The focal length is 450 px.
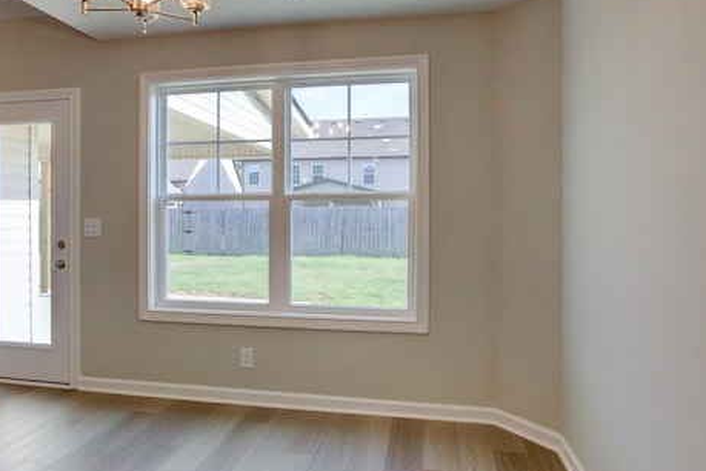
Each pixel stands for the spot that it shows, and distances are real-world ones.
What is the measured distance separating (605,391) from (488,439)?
35.4 inches

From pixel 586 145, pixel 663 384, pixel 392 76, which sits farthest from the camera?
pixel 392 76

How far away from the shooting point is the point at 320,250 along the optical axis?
3038 millimetres

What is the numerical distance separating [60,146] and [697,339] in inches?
145

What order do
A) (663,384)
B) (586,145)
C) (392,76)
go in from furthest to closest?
(392,76), (586,145), (663,384)

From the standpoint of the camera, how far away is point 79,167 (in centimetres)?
313

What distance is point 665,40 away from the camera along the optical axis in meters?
1.42

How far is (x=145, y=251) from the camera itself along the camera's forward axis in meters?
3.11

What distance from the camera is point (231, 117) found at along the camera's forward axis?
3.07 metres

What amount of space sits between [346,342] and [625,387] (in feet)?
5.21

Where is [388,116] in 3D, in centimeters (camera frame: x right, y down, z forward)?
(22, -78, 292)

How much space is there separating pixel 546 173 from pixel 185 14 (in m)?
2.37

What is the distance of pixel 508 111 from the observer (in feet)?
8.75

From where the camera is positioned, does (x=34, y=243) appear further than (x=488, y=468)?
Yes

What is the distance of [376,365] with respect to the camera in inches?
115

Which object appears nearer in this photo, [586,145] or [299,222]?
[586,145]

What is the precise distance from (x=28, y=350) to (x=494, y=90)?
3.71 m

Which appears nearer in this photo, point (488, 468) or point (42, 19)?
point (488, 468)

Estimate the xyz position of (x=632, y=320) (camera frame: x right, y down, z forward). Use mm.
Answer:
(989, 297, 1688)

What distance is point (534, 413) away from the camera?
8.78ft

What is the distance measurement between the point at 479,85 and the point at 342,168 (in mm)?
985

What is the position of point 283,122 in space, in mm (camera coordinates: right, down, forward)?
(-470, -764, 2988)

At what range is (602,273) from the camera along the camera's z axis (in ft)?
6.50
